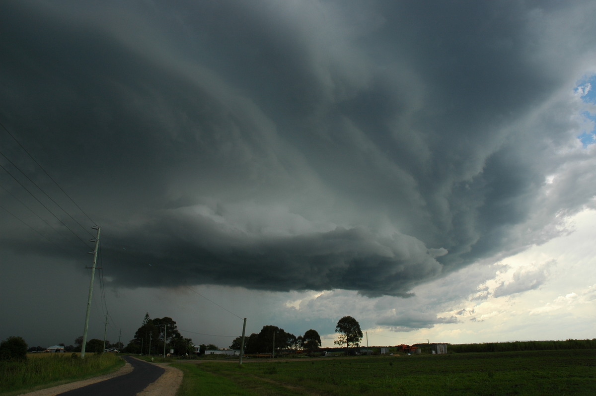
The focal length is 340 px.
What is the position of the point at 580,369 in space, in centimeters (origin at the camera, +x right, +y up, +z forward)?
(2828, -1721, 3409)

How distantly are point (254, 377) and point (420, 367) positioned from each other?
26.6 metres

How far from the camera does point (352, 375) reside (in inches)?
1586

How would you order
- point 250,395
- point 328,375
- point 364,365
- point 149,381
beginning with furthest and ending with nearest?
1. point 364,365
2. point 328,375
3. point 149,381
4. point 250,395

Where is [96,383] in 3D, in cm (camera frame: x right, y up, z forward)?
(-1635, -1506, 2761)

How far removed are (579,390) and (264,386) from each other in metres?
23.9

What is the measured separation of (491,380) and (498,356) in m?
60.6

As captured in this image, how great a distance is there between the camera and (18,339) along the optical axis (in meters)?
39.3

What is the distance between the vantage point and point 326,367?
2256 inches

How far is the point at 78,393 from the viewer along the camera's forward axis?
20.8m

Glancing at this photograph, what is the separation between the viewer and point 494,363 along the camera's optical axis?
55.6 metres

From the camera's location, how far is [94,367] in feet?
140

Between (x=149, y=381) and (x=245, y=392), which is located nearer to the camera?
(x=245, y=392)

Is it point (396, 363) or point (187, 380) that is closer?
point (187, 380)

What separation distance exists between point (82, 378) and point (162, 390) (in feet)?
51.0

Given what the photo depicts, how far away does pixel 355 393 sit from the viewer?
2489 centimetres

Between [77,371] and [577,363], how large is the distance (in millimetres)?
58783

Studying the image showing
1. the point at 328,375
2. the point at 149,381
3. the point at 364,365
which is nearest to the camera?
the point at 149,381

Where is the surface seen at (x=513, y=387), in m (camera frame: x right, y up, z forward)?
(16.15, -14.22, 25.52)

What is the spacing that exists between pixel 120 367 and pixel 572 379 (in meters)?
60.4

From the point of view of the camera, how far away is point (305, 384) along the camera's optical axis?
1225 inches

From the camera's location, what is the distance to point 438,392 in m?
24.7

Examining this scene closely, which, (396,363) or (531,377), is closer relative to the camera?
(531,377)
